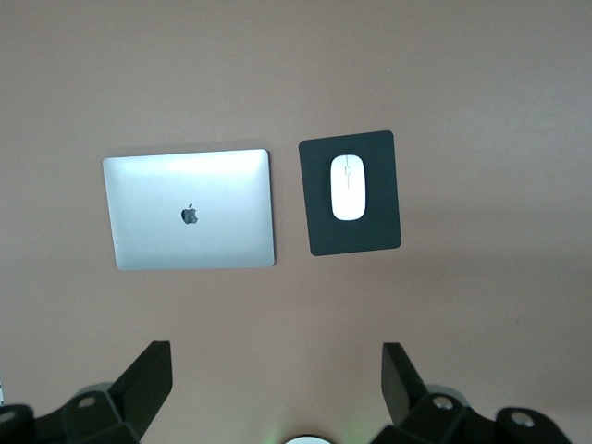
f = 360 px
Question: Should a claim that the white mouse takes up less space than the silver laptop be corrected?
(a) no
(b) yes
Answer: a

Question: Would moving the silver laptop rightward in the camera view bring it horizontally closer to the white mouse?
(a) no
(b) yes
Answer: b

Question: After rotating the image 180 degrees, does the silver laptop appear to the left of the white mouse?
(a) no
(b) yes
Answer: a

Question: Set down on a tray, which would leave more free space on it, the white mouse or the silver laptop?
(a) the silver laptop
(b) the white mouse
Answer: b

